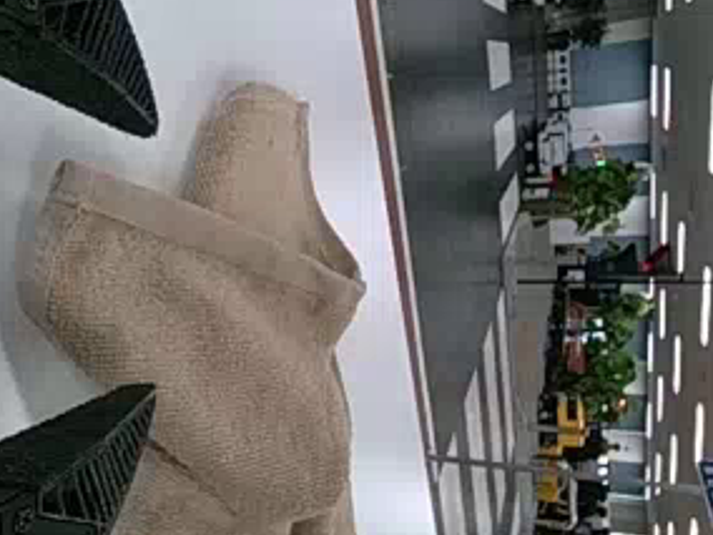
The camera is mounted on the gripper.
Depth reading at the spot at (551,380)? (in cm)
1027 centimetres or so.

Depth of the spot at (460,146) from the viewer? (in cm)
It's 457 centimetres away.

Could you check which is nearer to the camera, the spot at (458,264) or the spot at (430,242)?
The spot at (430,242), I think.

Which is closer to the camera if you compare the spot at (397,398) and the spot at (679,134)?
The closer one is the spot at (397,398).

